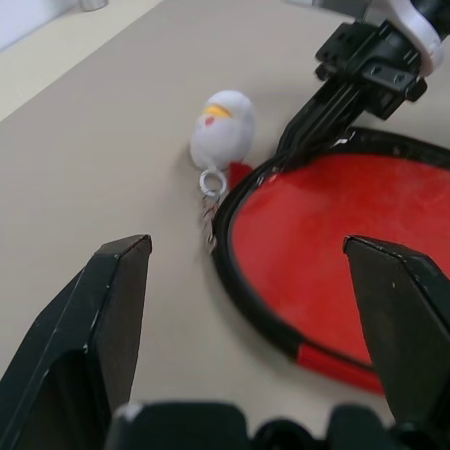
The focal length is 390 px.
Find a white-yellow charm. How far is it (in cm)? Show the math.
Pixel: (222, 128)
Endpoints: (222, 91), (222, 169)
Apparent size = 169 - 91 = 78 px
Physical size ≈ 6.1 cm
Distance from the camera = focal length × physical size / apparent size = 390 × 6.1 / 78 = 30.5 cm
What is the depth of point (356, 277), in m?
0.100
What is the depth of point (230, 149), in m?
0.294
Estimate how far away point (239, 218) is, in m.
0.255
